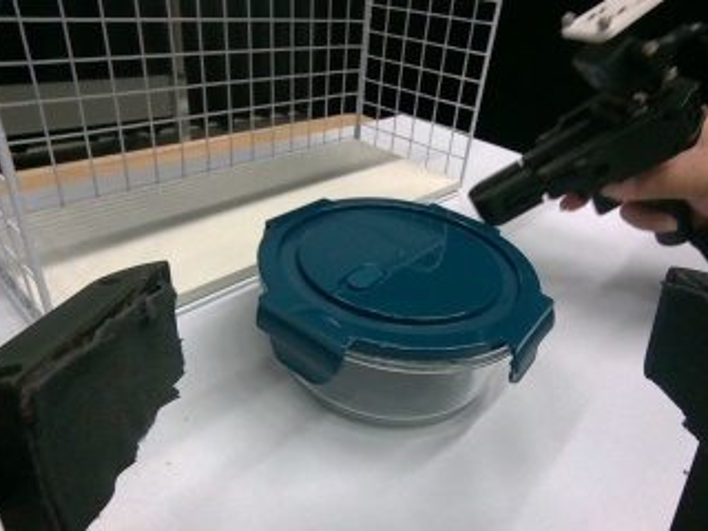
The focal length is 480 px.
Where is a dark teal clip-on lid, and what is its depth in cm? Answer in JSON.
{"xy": [401, 284], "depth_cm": 23.0}
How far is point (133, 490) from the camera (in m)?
0.20
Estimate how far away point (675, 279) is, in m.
0.08
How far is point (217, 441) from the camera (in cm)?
22.5
